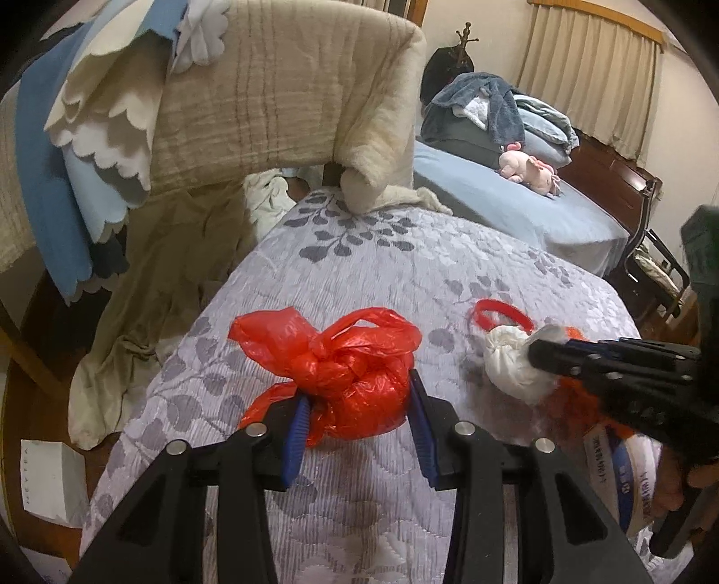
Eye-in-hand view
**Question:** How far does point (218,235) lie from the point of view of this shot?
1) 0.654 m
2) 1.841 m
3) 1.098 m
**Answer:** 3)

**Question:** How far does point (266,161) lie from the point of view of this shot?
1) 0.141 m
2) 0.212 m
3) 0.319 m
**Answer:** 3)

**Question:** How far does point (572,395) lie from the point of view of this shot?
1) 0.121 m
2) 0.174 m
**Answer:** 2)

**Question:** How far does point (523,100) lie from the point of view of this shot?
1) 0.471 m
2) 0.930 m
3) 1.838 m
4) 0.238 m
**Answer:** 2)

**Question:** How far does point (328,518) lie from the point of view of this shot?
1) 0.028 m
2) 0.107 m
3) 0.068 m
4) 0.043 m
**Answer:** 2)

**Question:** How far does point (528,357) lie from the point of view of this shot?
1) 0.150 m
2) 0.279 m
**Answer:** 1)

